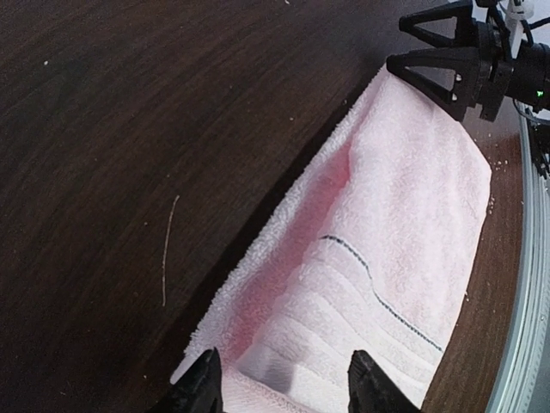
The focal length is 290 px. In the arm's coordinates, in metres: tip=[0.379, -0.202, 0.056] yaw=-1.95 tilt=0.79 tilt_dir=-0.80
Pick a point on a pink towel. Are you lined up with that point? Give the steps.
Pink towel: pixel (359, 262)
Spot straight below the gripper: (258, 350)
Offset right in the image ≈ 0.052 m
Offset up in the image ≈ 0.042 m
Image right, in the arm's axes = (cos(yaw), sin(yaw)) = (cos(-1.95), sin(-1.95)) = (-0.370, -0.929)
Image up, in the arm's axes = (-sin(yaw), cos(yaw)) = (0.929, -0.370)
Move = offset right * image right + offset up * image up = 0.052 * (-0.370, -0.929) + 0.042 * (0.929, -0.370) = (0.020, -0.064) m
Target = tip + move = (0.379, -0.202) + (0.020, -0.064) = (0.399, -0.266) m
Length of the move = sqrt(0.020^2 + (-0.064)^2) = 0.067 m
Lined up (within 0.02 m)? 0.067 >= 0.02, so no
